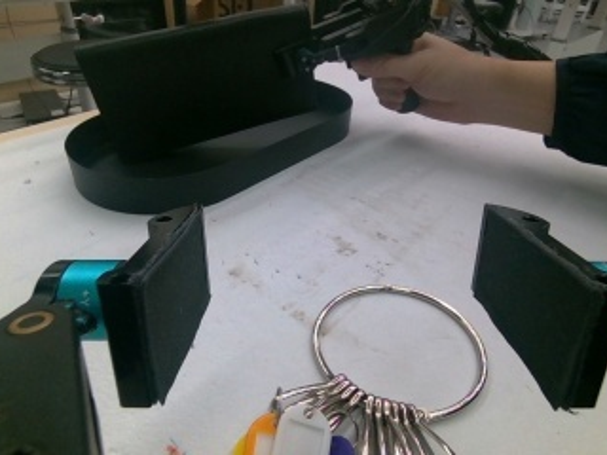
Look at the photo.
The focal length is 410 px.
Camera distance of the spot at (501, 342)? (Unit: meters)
0.222 m
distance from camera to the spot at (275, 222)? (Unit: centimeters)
30.3 cm
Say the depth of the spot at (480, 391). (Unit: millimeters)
195 mm
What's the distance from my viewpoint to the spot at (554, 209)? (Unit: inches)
13.2 in
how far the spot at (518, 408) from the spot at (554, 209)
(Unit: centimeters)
20.6 cm
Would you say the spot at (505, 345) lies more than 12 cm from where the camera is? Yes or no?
Yes
